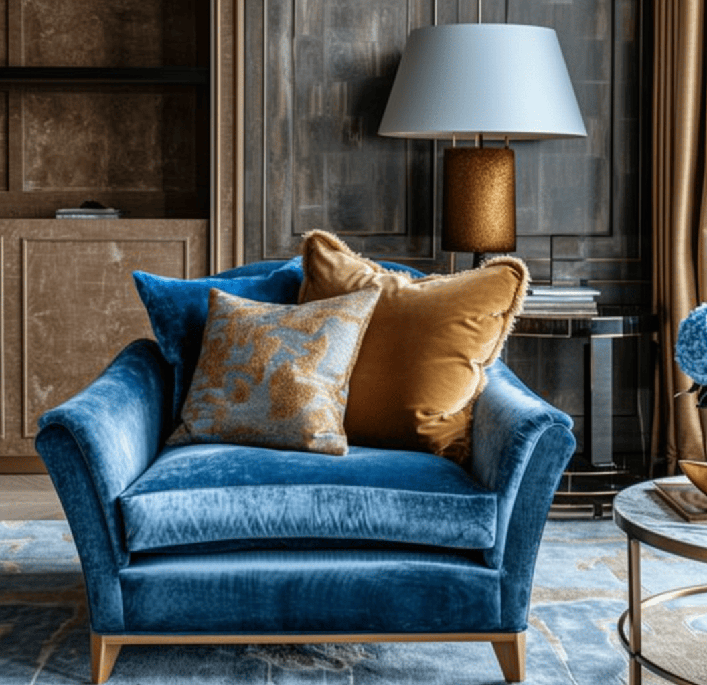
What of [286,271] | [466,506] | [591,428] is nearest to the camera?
[466,506]

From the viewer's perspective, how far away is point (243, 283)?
3105 mm

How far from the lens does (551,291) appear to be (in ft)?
12.9

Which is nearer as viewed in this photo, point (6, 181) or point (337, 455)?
point (337, 455)

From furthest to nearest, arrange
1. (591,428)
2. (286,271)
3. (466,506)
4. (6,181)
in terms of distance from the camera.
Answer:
(6,181) → (591,428) → (286,271) → (466,506)

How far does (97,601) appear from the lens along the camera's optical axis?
2461 mm

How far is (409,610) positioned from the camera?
98.0 inches

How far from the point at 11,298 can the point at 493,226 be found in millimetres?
1705

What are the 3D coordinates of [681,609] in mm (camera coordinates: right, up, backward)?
(777, -631, -2998)

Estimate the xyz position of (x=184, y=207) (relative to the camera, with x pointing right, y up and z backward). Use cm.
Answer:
(-64, 51, -477)

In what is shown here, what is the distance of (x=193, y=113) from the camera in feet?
15.6

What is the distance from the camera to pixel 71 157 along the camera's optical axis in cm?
478

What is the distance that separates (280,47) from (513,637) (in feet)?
8.04

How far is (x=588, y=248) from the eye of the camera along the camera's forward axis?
4.36 meters

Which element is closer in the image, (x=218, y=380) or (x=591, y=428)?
(x=218, y=380)

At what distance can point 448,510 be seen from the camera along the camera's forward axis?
8.11 feet

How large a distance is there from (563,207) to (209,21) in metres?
1.43

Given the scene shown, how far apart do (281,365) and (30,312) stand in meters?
1.91

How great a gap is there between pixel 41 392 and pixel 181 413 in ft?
5.51

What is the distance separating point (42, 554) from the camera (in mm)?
3434

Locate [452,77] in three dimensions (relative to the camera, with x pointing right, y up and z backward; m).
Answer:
(0.30, 0.80, -3.81)

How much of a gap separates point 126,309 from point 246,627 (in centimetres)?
209
